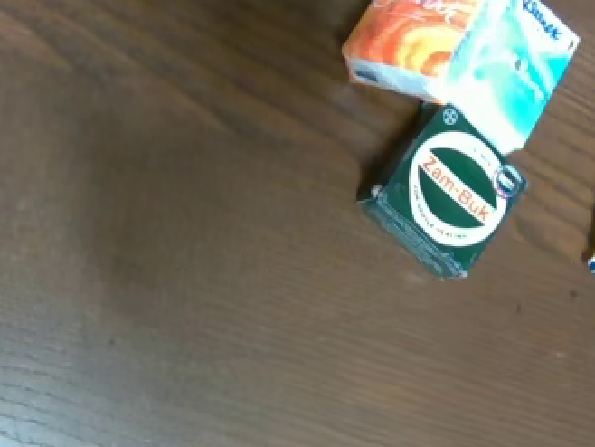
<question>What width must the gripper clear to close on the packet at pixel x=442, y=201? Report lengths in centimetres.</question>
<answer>6.1</answer>
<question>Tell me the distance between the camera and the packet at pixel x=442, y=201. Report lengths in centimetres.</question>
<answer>28.5</answer>
